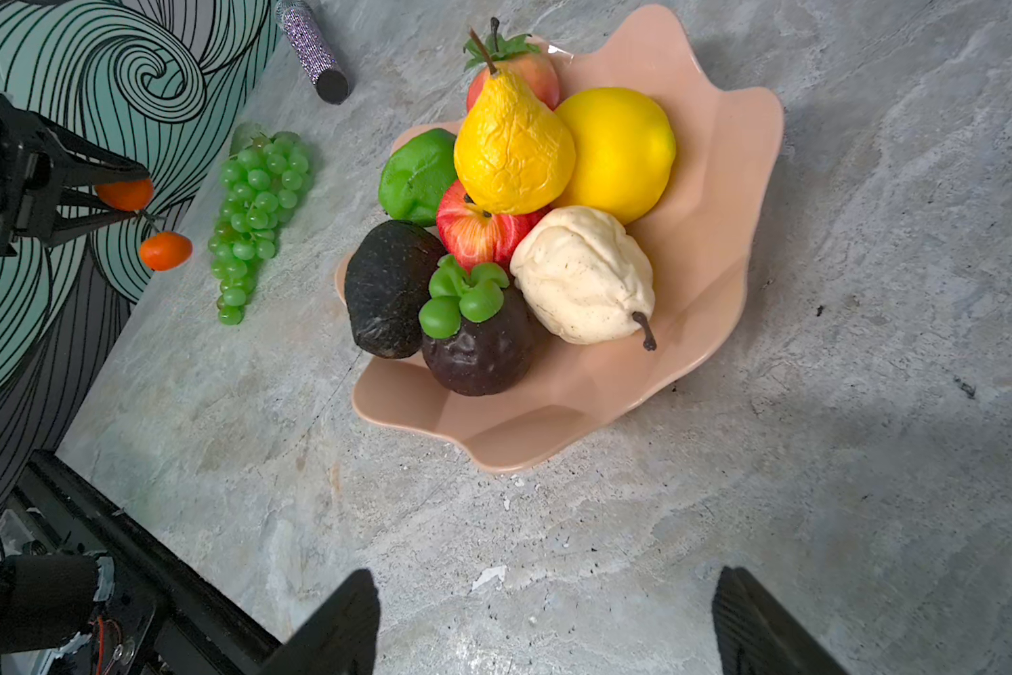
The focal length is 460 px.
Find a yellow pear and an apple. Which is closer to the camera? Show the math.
Yellow pear: pixel (514, 148), depth ≈ 20.2 cm
Apple: pixel (478, 235), depth ≈ 24.3 cm
Depths: 20.2 < 24.3
Closer to the camera: yellow pear
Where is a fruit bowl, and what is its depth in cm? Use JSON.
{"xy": [582, 385], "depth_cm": 22.9}
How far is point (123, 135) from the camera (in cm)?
60.5
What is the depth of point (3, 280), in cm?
52.9
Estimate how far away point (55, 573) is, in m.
0.349
